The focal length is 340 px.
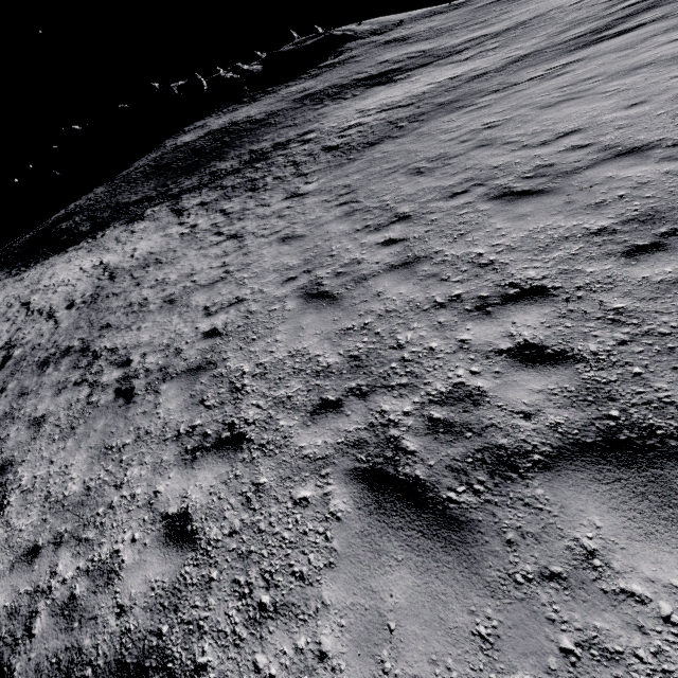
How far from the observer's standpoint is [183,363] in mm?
6438

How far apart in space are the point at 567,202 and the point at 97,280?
1875 cm

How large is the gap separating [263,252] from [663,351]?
8848 mm

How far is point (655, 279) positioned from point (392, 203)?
6.03 metres

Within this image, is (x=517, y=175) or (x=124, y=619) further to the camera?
(x=517, y=175)

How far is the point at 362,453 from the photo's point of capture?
3.38 metres

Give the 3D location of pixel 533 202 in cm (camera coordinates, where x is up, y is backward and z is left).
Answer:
(231, -576, -330)

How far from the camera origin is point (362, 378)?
419cm

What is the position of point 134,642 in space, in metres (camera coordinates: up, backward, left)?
(-2.58, -2.88, 1.74)

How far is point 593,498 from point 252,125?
40.2 meters

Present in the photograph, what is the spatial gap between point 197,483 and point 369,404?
2.22 metres

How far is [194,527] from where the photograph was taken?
353 centimetres

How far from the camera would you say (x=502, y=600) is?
215 centimetres

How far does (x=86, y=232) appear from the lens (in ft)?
93.3

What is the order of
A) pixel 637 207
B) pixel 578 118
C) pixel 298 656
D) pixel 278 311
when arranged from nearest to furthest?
1. pixel 298 656
2. pixel 637 207
3. pixel 278 311
4. pixel 578 118

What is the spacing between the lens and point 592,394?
291 centimetres

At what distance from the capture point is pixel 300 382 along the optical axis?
4613 mm

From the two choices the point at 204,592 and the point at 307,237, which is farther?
the point at 307,237

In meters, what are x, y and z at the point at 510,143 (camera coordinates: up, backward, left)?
(4.87, -8.45, -4.26)

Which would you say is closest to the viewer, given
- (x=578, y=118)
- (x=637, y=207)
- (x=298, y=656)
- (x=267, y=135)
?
(x=298, y=656)

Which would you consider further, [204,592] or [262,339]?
[262,339]

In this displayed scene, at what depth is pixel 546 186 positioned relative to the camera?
6012mm

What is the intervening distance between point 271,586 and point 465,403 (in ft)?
7.70
